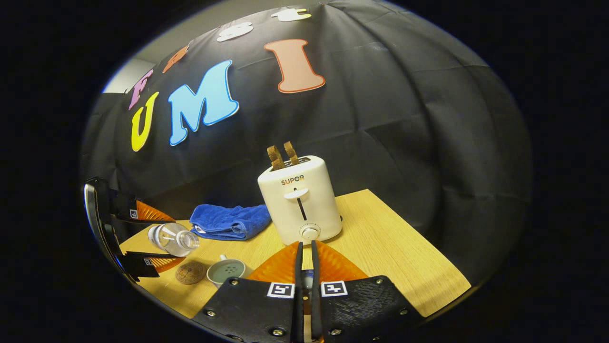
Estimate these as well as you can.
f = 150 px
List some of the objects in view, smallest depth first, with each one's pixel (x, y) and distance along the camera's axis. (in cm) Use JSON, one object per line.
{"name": "green cup", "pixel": [219, 272], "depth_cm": 12.9}
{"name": "white toaster", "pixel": [299, 198], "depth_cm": 23.2}
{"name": "blue towel", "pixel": [238, 223], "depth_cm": 32.0}
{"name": "colorful letter cutout", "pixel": [213, 90], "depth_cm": 38.8}

